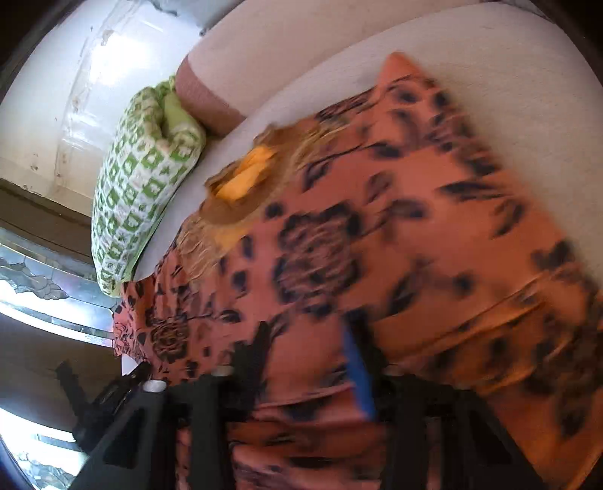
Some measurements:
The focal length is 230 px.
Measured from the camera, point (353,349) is 3.6 inches away.
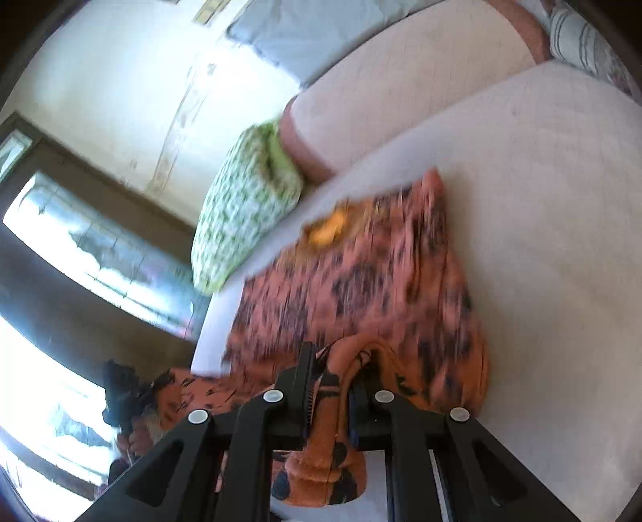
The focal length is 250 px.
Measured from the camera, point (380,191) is 15.0 inches away.
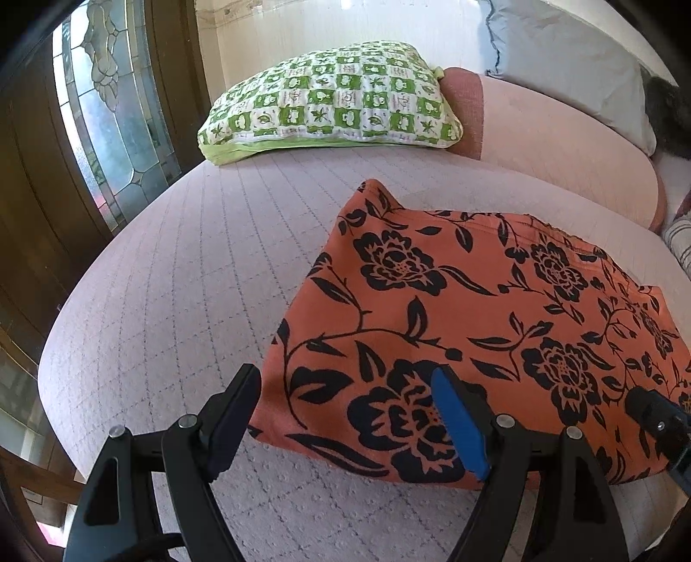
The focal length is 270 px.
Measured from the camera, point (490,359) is 5.5 inches away.
